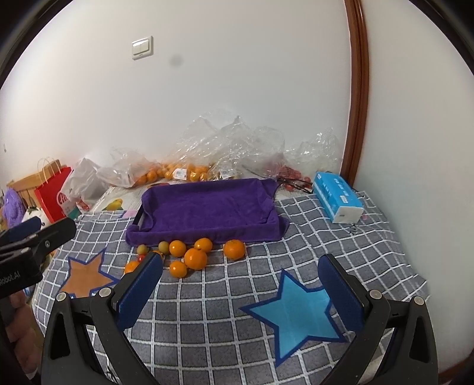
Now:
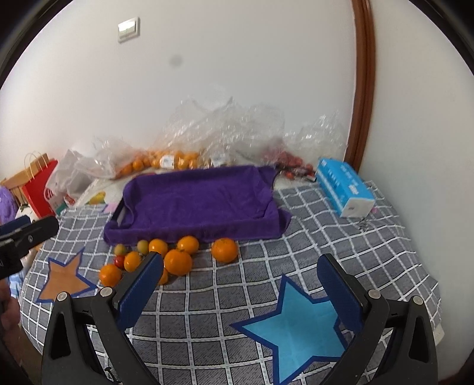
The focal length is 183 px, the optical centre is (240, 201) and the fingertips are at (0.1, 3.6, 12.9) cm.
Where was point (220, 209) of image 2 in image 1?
[229, 216]
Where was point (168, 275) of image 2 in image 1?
[187, 269]
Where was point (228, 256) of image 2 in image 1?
[237, 254]
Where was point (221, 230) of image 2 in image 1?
[231, 233]
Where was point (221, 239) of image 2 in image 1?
[231, 240]
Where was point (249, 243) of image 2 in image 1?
[254, 244]
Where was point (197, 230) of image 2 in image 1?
[211, 233]
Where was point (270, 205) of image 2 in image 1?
[271, 213]
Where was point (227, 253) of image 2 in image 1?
[236, 251]
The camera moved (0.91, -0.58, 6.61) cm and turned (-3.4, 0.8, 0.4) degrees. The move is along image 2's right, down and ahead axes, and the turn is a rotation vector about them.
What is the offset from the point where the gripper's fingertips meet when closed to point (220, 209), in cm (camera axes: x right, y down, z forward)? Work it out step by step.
Same point in image 1: (229, 216)
Lens distortion: small
Without the rotation = (229, 216) rotated by (3.4, -0.8, -0.4) degrees = (227, 205)
Disparity in x = 227 - 220 = 7 px, too small to triangulate
Depth by eye ≈ 37.7 cm
Right of the camera ≈ -4.2 cm
Down from the camera ≈ 1.5 cm
Offset = (right, down, depth) - fingertips = (-4.2, 1.5, 37.7) - (0.1, 3.6, 12.9) = (-4.3, -2.1, 24.8) cm
Would the fingertips close on that exact spot? no
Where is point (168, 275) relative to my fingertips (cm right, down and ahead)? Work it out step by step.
Same point in image 1: (187, 269)
Lens distortion: too large to triangulate
Depth by eye ≈ 24.5 cm
Right of the camera ≈ -11.0 cm
Down from the camera ≈ 11.1 cm
Offset = (right, down, depth) - fingertips = (-11.0, 11.1, 24.5) - (0.1, 3.6, 12.9) = (-11.1, 7.5, 11.6) cm
Would the fingertips close on that exact spot? no
